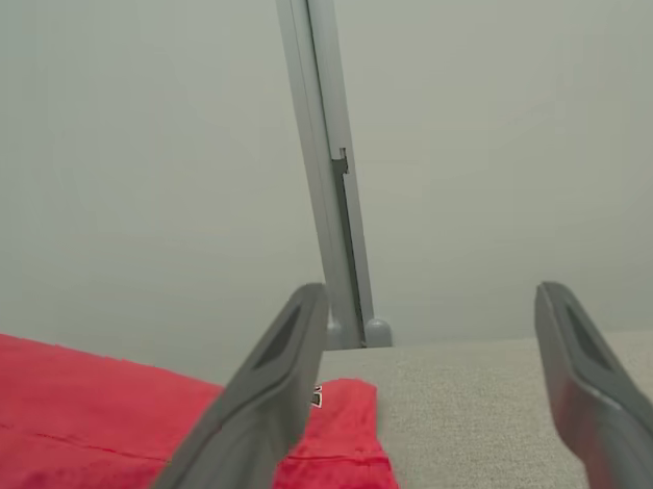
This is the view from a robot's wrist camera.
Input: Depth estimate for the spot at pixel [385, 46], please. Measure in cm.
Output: 64.6 centimetres from the camera.
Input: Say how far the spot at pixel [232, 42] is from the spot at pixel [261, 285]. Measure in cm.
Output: approx 33.6 centimetres
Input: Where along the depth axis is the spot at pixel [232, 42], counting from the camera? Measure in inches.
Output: That's 27.0 inches.
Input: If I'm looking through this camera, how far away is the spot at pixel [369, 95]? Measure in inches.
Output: That's 26.4 inches.
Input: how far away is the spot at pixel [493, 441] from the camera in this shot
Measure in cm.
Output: Its depth is about 30.1 centimetres.
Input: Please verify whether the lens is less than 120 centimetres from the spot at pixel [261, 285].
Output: yes
